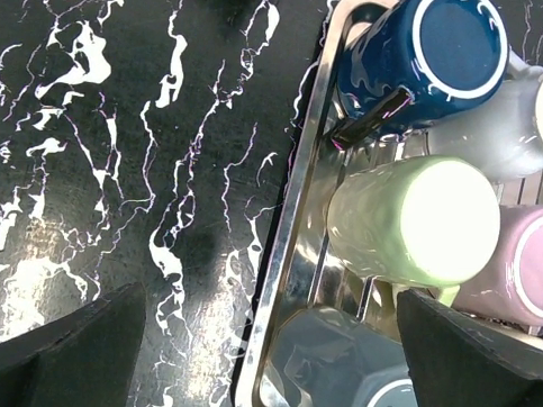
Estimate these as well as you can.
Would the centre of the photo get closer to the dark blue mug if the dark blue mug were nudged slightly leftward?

Yes.

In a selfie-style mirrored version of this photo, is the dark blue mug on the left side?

Yes.

